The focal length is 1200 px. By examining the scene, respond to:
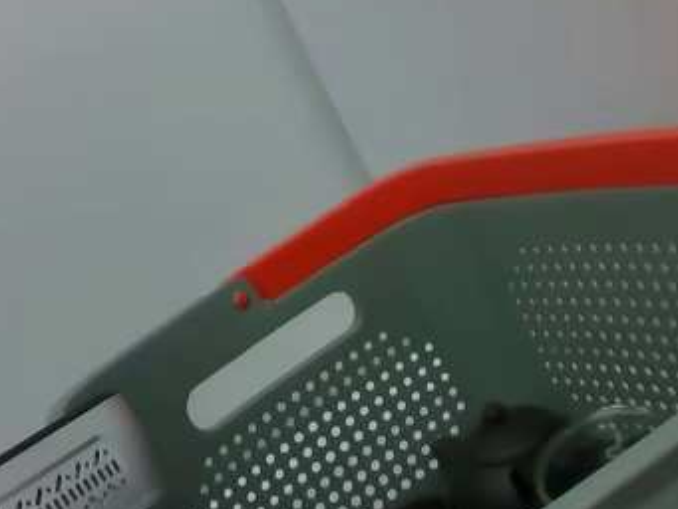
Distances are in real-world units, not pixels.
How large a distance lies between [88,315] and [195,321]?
0.890 ft

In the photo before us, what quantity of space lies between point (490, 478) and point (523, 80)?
22.3 cm

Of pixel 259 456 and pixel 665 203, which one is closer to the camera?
pixel 665 203

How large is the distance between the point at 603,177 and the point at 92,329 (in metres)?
0.436

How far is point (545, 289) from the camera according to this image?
1.966 ft

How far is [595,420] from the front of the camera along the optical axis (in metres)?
0.576

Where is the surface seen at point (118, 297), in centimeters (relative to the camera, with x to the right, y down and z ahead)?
(-15.8, 3.1, 85.6)

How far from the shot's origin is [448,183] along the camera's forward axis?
618 mm

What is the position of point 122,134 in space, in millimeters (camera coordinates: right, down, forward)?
(-151, -84, 840)

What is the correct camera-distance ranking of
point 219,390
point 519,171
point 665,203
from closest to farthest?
point 665,203, point 519,171, point 219,390

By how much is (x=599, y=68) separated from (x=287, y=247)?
0.180 metres

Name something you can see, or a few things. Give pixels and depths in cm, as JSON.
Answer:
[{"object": "orange handle", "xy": [577, 171], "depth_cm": 54.8}]

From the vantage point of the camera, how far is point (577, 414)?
2.038 ft

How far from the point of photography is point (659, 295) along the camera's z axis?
1.761ft

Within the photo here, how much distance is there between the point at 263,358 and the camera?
78.5 centimetres

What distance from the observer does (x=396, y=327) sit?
2.116 feet

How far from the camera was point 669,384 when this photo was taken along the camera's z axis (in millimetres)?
555
